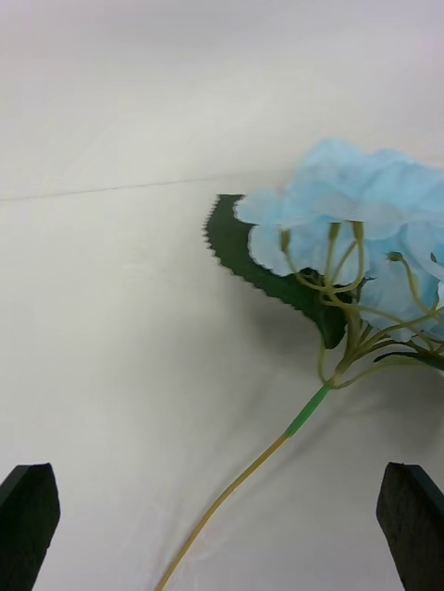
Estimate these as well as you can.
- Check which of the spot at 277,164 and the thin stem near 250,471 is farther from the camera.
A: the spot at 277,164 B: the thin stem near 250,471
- A: the spot at 277,164
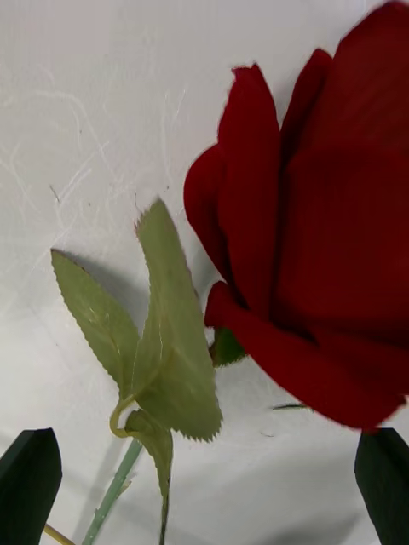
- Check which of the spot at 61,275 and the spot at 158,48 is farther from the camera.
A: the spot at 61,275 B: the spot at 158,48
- A: the spot at 61,275
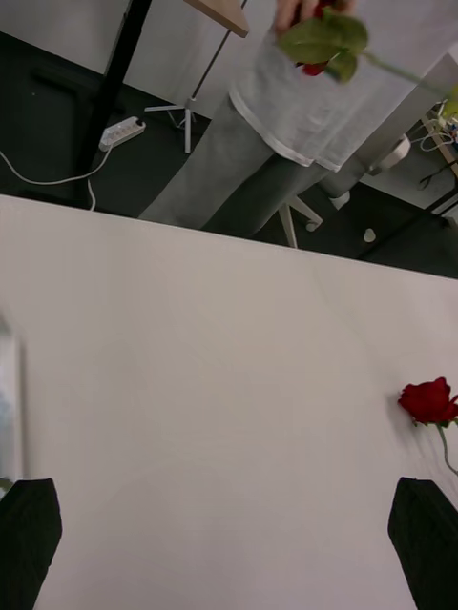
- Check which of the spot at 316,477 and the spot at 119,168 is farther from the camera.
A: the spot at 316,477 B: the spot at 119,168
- B: the spot at 119,168
